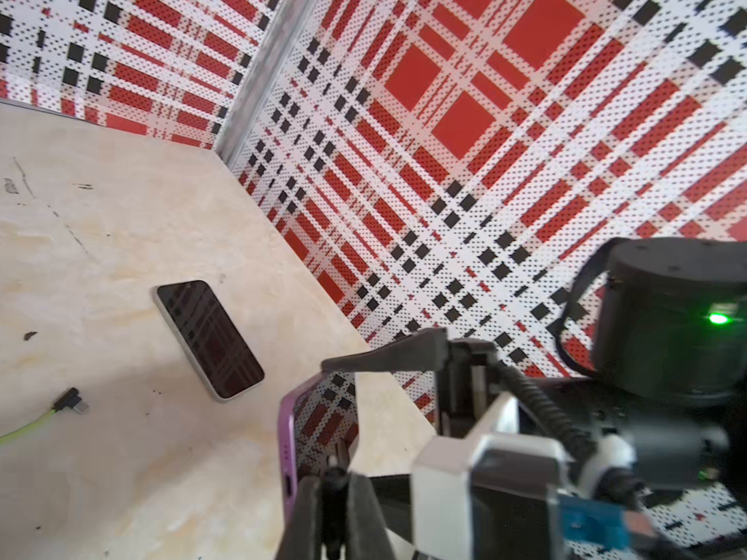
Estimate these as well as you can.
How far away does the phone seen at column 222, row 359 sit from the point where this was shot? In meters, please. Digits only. 0.39
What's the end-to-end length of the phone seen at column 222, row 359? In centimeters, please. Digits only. 15
